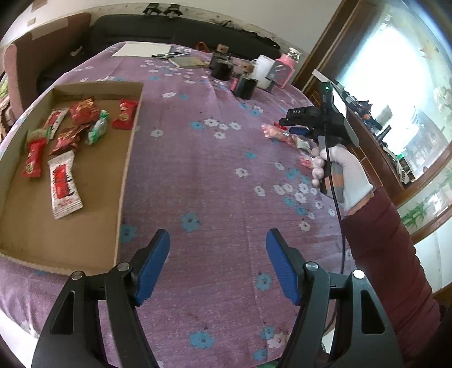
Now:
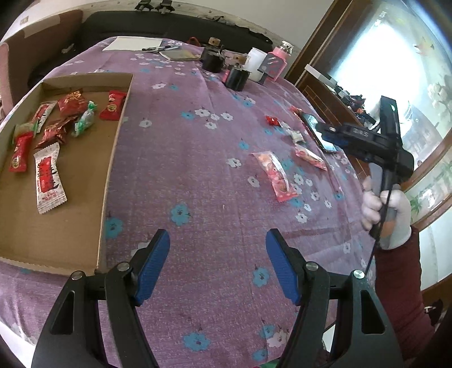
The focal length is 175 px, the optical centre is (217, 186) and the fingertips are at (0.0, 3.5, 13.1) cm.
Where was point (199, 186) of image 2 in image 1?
[207, 195]
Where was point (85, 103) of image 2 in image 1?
[97, 111]
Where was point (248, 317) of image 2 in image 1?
[251, 318]
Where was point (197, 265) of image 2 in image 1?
[205, 269]
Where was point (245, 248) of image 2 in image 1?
[249, 254]
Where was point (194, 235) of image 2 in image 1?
[203, 242]
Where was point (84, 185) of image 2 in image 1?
[99, 193]
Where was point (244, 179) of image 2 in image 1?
[251, 189]
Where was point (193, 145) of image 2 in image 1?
[203, 155]
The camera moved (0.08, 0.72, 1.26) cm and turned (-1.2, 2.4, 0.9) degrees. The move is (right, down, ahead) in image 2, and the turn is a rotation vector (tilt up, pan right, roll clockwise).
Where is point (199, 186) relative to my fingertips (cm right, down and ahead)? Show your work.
Match in image 1: (207, 195)
Lens distortion: small
Without the rotation = (207, 195) rotated by (1.2, -2.4, -0.9) degrees = (200, 192)
Parallax in y = 192 − 186 = 6 px, too small to triangulate
Estimated depth ≈ 20.2 cm
Right of the camera = (x − centre x) × depth / focal length = (199 − 217) × 20.2 / 175 = -2.1 cm
Down from the camera = (y − centre y) × depth / focal length = (186 − 186) × 20.2 / 175 = 0.0 cm
From the fingertips = (right, down, depth) − fingertips = (-2.1, 0.0, 20.2) − (0.0, 3.5, 13.1) = (-2.1, -3.5, 7.1) cm
Would the fingertips close on that exact spot? no
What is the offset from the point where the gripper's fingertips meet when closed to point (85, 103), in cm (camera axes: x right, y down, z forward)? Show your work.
Match in image 1: (97, 111)
Lens distortion: too large to triangulate
Estimated depth ≈ 18.0 cm
Right of the camera ≈ -19.6 cm
Down from the camera ≈ -12.2 cm
From the fingertips = (right, down, depth) − fingertips = (-19.6, -12.2, 18.0) − (0.0, 3.5, 13.1) = (-19.6, -15.7, 4.9) cm
Would the fingertips close on that exact spot? no
